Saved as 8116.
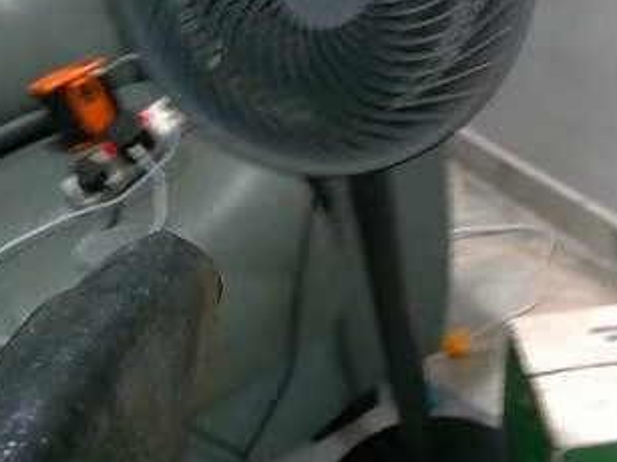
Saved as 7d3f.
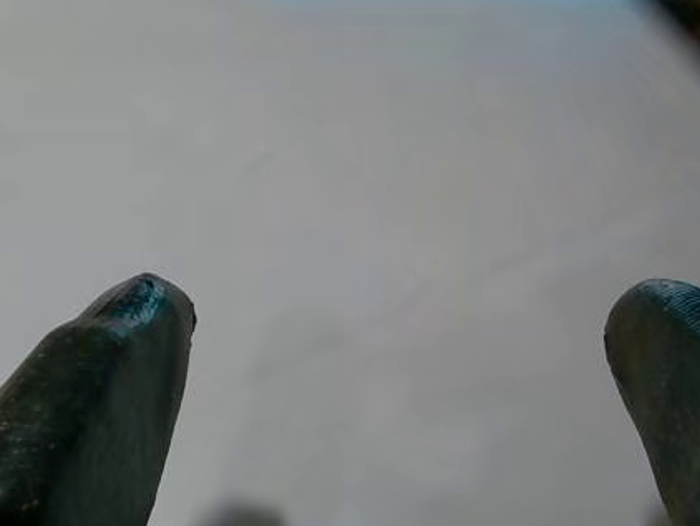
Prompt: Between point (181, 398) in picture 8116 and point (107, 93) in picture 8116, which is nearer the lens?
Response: Going with point (181, 398) in picture 8116.

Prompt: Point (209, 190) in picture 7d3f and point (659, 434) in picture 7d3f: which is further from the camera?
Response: Point (209, 190) in picture 7d3f is farther.

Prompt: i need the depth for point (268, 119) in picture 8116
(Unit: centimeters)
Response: I'd say 52.5 centimetres.

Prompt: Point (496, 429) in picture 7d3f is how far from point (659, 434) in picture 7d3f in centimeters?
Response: Somewhere around 5.0 centimetres.

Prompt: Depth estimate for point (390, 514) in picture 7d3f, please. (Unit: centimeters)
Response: It's about 12.1 centimetres away.

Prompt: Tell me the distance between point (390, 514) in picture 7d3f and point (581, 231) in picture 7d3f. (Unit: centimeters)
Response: About 11.2 centimetres.

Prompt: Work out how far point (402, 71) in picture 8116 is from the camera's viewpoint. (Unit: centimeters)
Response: The depth is 50.8 centimetres.

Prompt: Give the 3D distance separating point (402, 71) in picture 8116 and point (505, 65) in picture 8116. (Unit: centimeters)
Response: Close to 6.4 centimetres.

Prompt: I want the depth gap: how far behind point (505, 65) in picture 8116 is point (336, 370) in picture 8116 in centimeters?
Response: Roughly 49.0 centimetres farther from the camera.

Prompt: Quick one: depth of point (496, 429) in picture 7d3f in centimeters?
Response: 13.6 centimetres from the camera.

